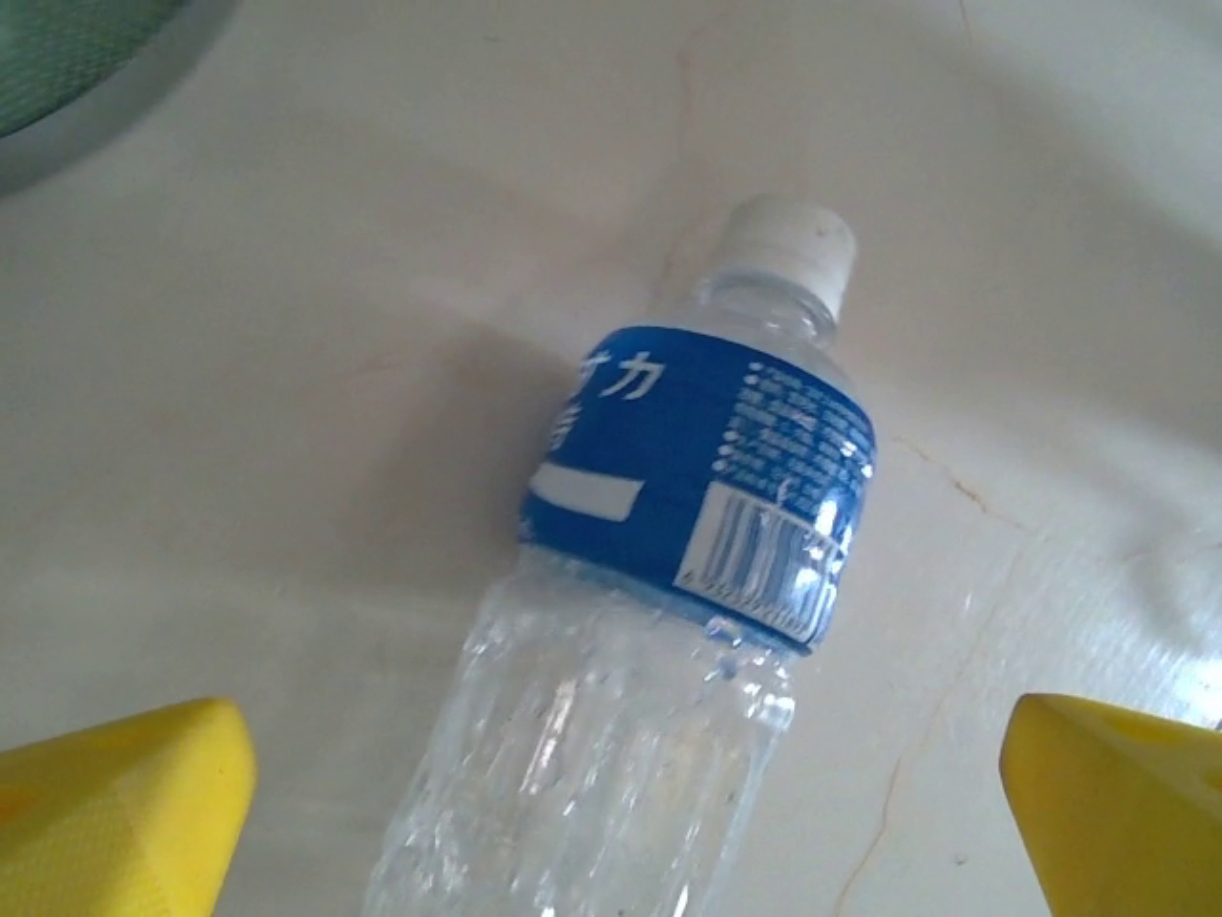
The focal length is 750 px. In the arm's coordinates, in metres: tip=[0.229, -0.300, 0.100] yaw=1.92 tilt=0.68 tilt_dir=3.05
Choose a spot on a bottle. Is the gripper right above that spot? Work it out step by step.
Bottle: at (703, 501)
Spot straight below the gripper: (509, 668)
Gap right in the picture ≈ 0.021 m
Gap up in the picture ≈ 0.032 m
Picture right, in the arm's axes = (cos(yaw), sin(yaw)) = (cos(1.92), sin(1.92)) = (-0.342, 0.940)
Picture up, in the arm's axes = (-sin(yaw), cos(yaw)) = (-0.940, -0.342)
Move = gap right × picture right + gap up × picture up = 0.021 × (-0.342, 0.940) + 0.032 × (-0.940, -0.342) = (-0.037, 0.009) m
Target = tip + move = (0.229, -0.300) + (-0.037, 0.009) = (0.192, -0.291) m
Distance to move = √((-0.037)² + 0.009²) = 0.038 m
Lined up (within 0.02 m)? 0.038 ≥ 0.02, so no
